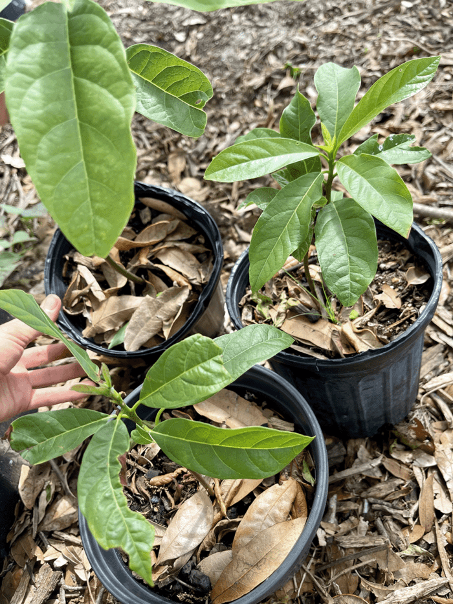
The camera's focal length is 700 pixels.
Query: Is it the pot rim @ <365, 355> or the green leaf @ <113, 500> that's closer to the camera?
Result: the green leaf
Query: Would you mind estimating how wide the curled dry leaf @ <187, 527> is?
Result: 2.7 centimetres
Query: Whats the length of the green leaf @ <113, 500>
Result: 9.3 centimetres
Query: I'd like to know the width of the black plastic pot @ <364, 372>.
Result: 14.8 centimetres
Query: I'd like the real length of the pot rim @ <365, 355>, please.
Result: 15.5 centimetres
